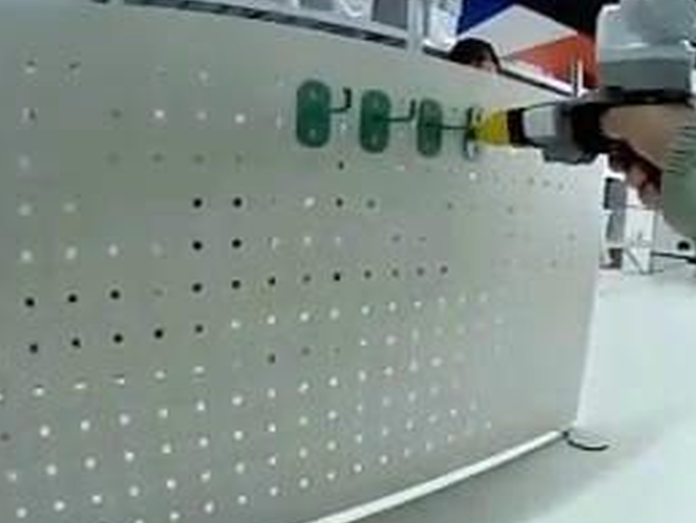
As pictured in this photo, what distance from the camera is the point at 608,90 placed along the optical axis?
32.9 cm

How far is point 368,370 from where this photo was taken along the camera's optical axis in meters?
0.43

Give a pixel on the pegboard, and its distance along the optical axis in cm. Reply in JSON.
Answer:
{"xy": [174, 279], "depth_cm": 33.1}

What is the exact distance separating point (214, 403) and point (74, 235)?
0.460ft

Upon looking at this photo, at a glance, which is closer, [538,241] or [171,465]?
[171,465]

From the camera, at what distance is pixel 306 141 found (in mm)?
368

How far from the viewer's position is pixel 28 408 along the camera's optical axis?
0.29 metres

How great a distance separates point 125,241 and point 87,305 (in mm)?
43

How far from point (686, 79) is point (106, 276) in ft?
1.20

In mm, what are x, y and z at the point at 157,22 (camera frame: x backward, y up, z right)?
(-301, 141, -111)

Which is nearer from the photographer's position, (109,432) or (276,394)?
(109,432)

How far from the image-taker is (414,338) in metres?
0.45

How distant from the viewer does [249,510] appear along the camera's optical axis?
1.251 ft

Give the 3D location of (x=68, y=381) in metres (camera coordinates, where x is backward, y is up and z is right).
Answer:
(-0.300, -0.067, -0.163)

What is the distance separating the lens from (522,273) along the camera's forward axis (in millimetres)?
518

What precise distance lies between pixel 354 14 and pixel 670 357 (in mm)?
2429

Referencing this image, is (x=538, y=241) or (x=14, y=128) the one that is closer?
(x=14, y=128)

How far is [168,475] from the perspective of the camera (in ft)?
1.12
